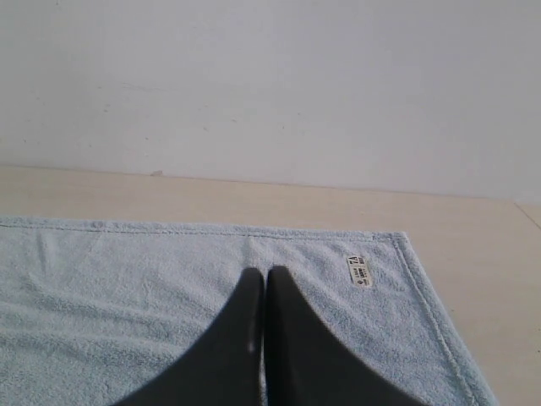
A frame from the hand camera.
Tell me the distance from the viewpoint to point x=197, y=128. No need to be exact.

26 inches.

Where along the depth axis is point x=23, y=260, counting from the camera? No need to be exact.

19 inches.

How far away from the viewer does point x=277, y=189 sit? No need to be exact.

27 inches.

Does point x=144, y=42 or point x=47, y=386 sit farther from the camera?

Point x=144, y=42.

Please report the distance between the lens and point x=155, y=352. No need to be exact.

14 inches.

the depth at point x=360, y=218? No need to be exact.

24 inches.

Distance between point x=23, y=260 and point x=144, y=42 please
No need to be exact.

13 inches.

